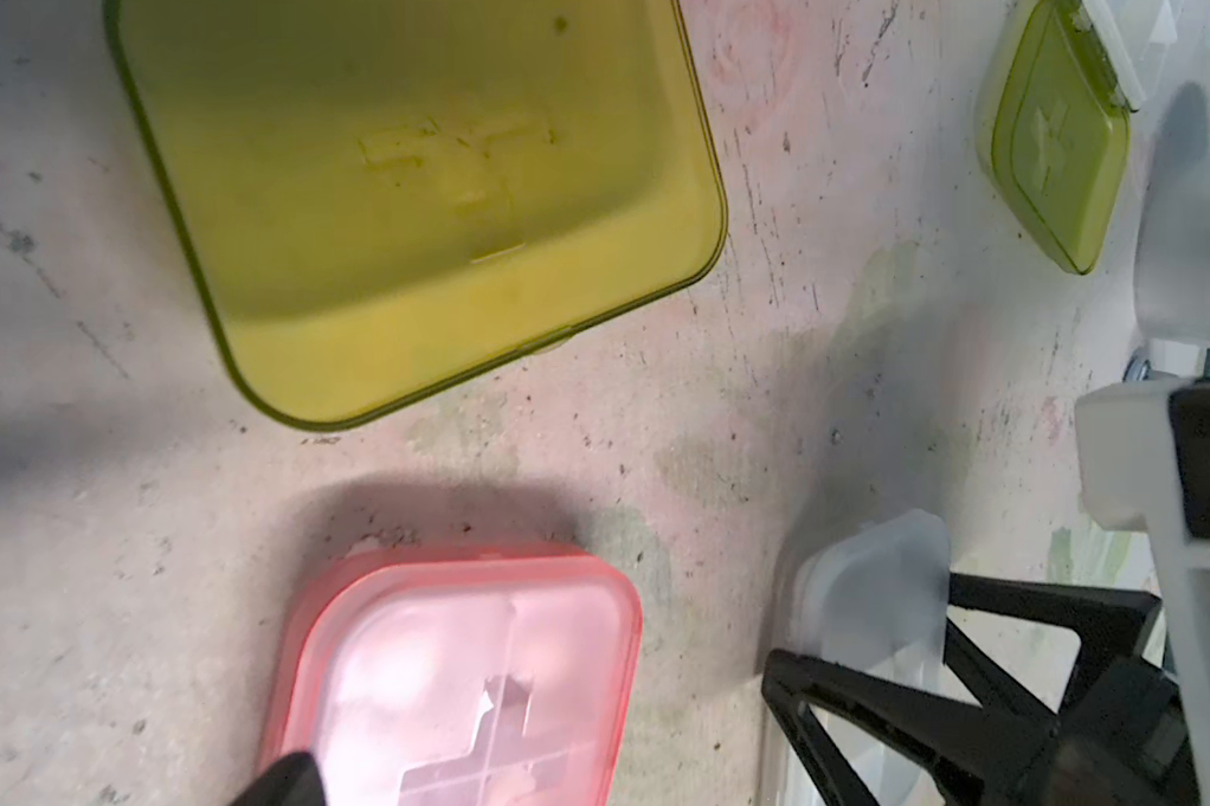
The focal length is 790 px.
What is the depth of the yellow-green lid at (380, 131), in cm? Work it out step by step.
Real size ≈ 9.8 cm
Endpoints: (169, 206), (684, 25)
Size in pixels = sqrt((684 - 169)^2 + (206 - 25)^2) = 546 px
Distance = focal length * real size / size in pixels = 790 * 9.8 / 546 = 14.2 cm
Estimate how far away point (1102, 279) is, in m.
0.376
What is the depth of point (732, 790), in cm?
23.9
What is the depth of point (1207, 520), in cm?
15.5
